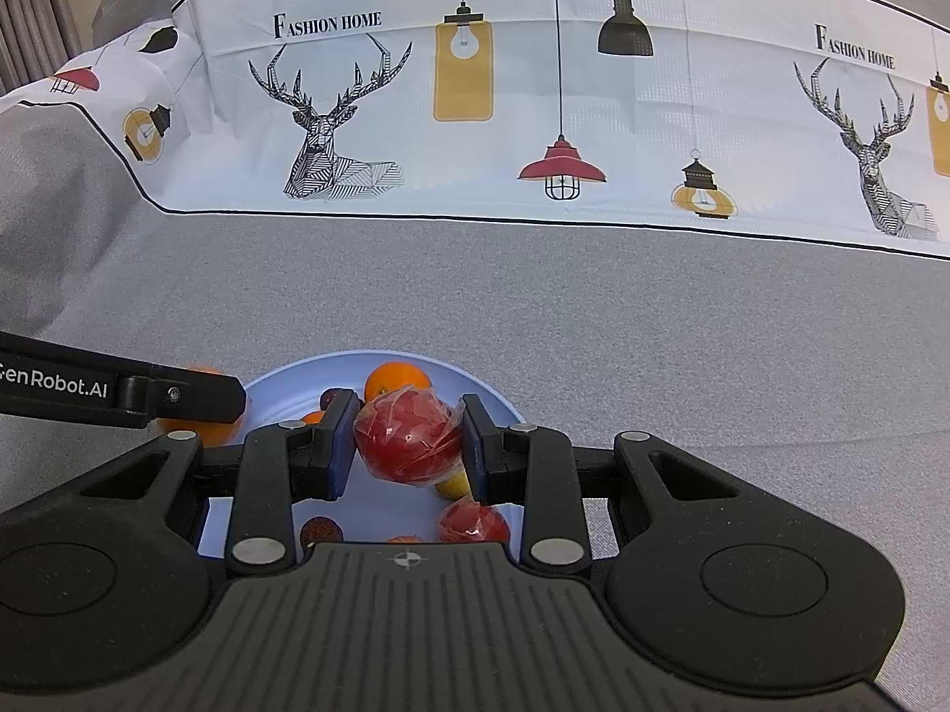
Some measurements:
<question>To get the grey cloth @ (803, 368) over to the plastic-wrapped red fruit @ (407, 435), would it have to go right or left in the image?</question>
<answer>left</answer>
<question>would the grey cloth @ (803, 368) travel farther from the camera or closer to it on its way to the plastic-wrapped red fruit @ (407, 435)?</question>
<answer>closer</answer>
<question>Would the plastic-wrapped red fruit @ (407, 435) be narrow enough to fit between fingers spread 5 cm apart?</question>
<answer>yes</answer>
